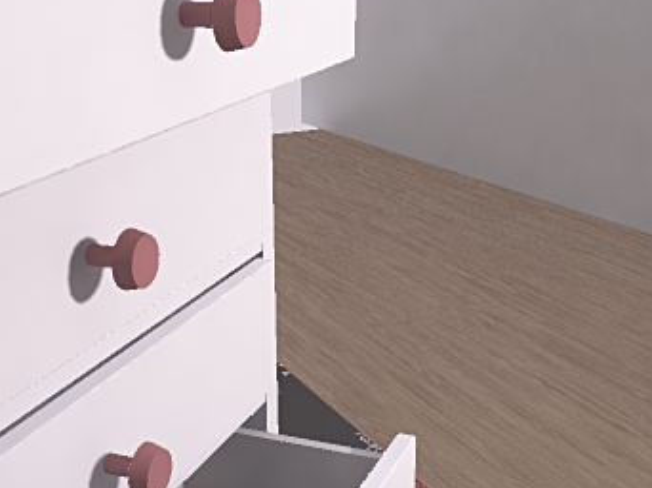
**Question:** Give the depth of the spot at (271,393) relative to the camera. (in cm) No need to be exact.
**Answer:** Approx. 73 cm.

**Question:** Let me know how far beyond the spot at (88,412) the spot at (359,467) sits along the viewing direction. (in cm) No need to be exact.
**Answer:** Approx. 19 cm.

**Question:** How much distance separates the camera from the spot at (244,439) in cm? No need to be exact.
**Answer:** Approx. 71 cm.

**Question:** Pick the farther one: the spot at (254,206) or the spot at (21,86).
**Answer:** The spot at (254,206).

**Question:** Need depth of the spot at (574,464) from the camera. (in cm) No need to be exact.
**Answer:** Approx. 220 cm.

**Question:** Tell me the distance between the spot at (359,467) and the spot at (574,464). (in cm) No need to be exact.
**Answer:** Approx. 161 cm.

